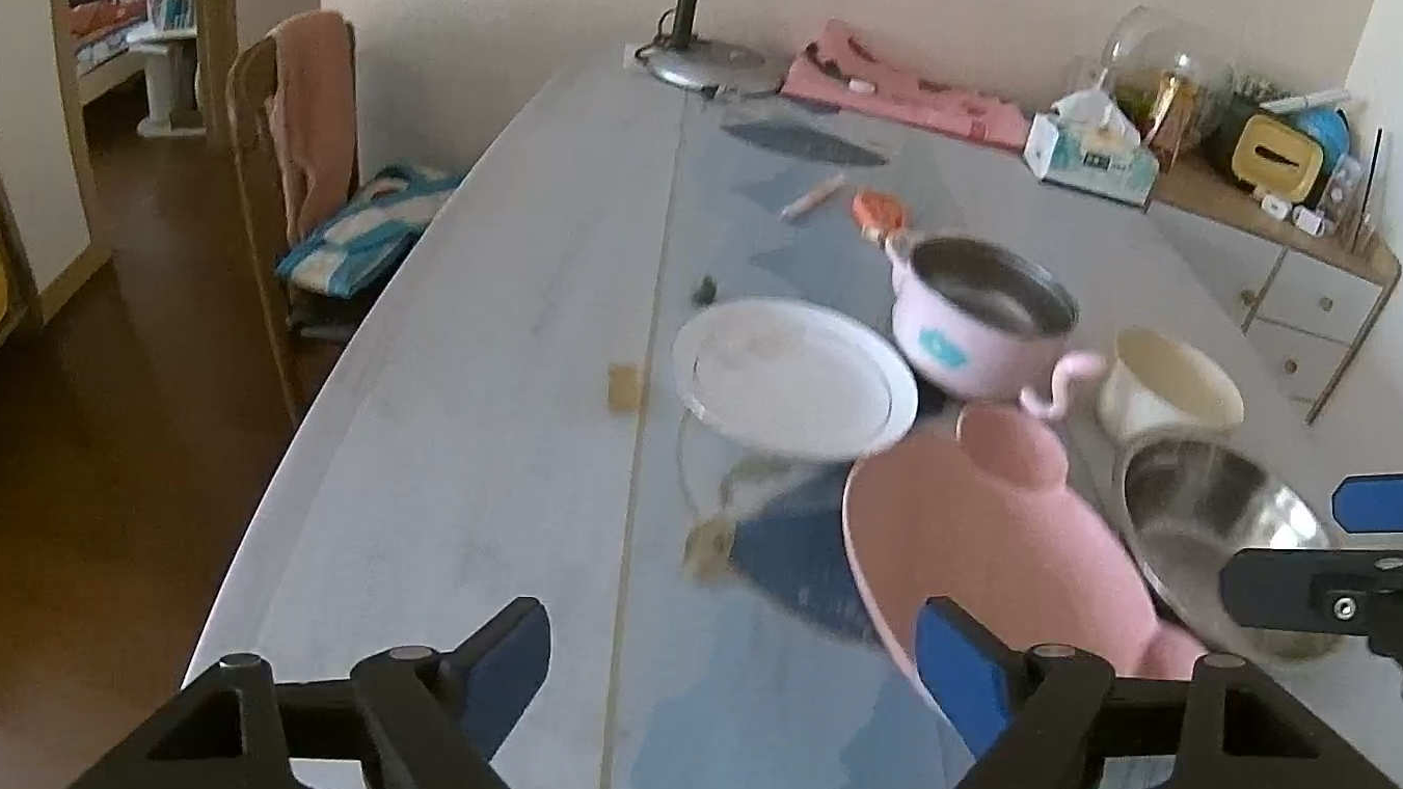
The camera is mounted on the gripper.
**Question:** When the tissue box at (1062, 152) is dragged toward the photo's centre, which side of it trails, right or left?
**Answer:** right

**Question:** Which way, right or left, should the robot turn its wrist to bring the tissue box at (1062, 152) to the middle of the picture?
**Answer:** right

